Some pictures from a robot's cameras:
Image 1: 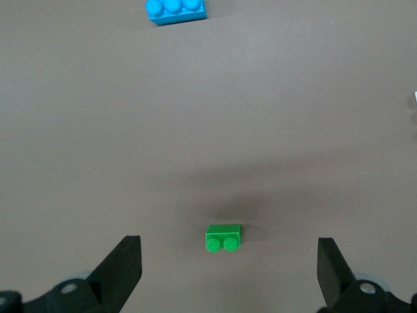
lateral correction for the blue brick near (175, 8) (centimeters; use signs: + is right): -11.3
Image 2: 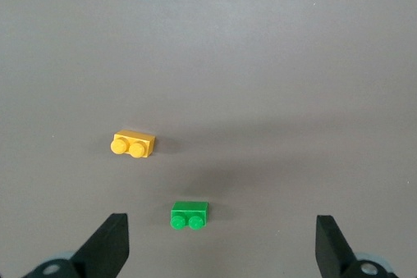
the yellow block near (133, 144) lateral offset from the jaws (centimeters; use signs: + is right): -17.9
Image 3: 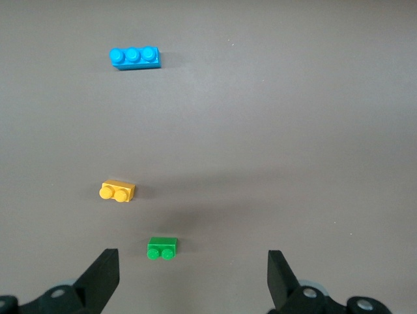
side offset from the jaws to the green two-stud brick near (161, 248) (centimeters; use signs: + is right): -10.0
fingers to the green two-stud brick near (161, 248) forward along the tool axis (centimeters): 39.1
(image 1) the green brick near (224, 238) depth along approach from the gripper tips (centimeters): 36.8
